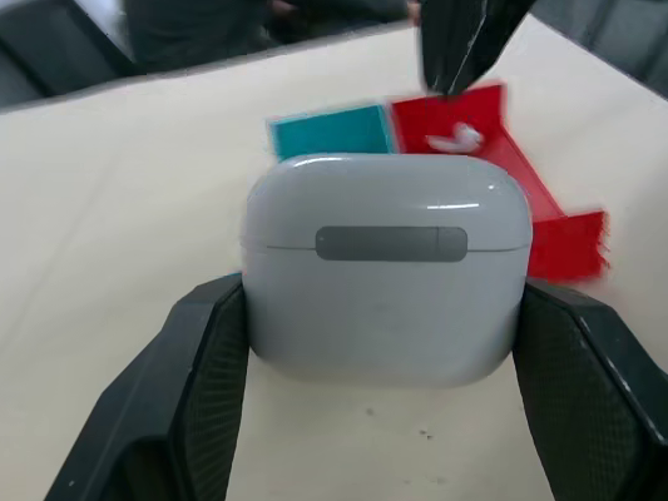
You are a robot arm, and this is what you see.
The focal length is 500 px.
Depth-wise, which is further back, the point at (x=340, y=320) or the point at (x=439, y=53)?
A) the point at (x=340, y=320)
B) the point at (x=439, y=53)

B) the point at (x=439, y=53)

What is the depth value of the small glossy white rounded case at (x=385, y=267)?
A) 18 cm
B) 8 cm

B) 8 cm

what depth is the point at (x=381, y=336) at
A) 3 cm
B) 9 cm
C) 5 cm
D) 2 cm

B) 9 cm

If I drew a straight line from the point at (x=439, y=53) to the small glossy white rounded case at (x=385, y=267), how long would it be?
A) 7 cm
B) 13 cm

A) 7 cm

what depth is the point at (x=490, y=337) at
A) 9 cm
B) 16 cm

A) 9 cm

